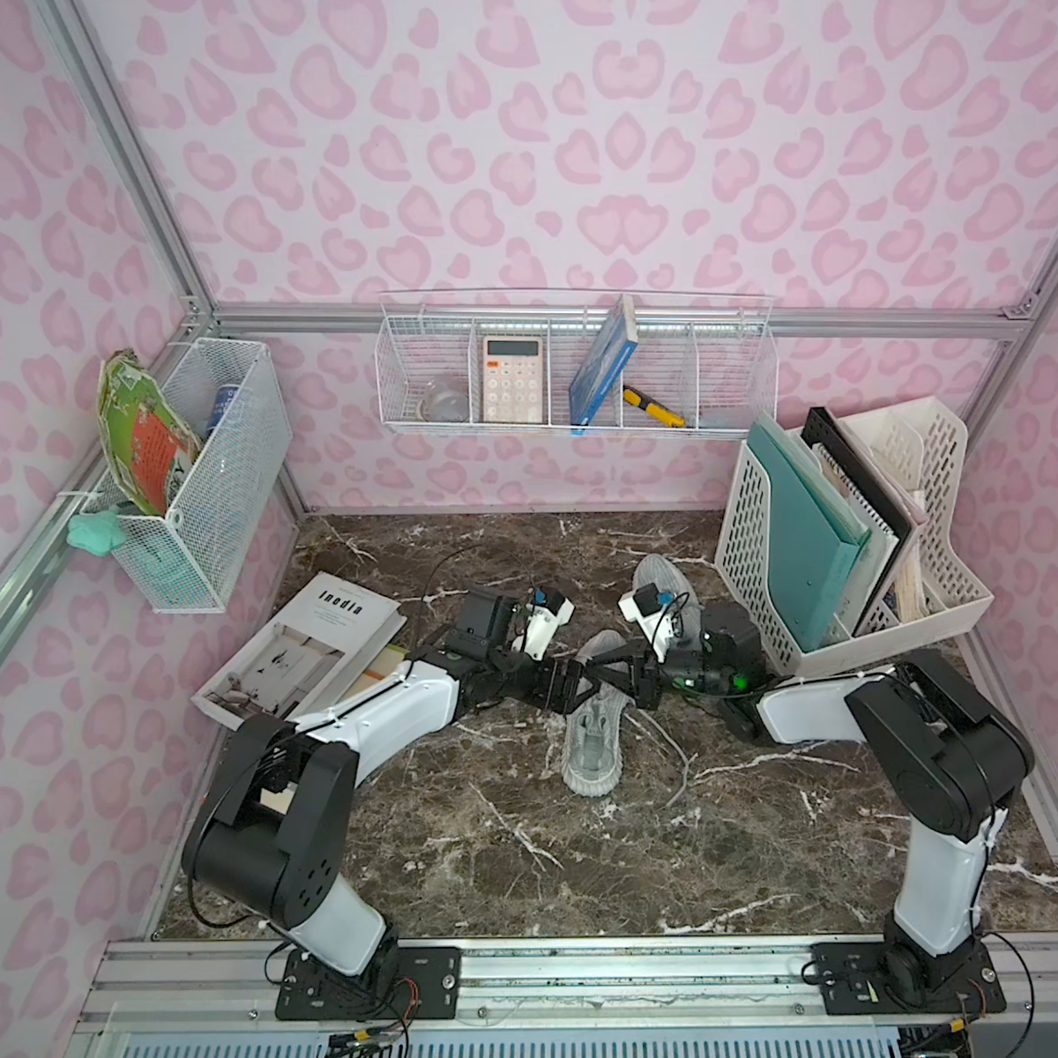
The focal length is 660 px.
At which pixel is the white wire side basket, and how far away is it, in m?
(186, 559), 0.745 m
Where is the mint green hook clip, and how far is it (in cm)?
(93, 532), 63.1 cm
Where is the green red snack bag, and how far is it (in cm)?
(145, 440), 76.2 cm
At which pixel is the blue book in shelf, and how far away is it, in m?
(596, 384), 0.918 m
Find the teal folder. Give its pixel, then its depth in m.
(818, 532), 0.784 m
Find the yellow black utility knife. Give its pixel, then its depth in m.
(629, 393), 1.007 m
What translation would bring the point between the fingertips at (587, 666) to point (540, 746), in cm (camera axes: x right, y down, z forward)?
-6.7, 12.3, 6.1
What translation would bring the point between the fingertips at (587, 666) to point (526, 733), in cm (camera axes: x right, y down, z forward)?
-8.7, 10.8, 7.4
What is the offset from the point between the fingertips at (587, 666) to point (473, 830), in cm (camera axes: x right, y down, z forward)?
-15.0, 21.3, -1.5
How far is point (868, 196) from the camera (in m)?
0.86
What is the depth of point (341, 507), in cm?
127.3
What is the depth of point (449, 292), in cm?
95.7
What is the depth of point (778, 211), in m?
0.88
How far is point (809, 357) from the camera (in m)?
1.04
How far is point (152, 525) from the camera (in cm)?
70.3
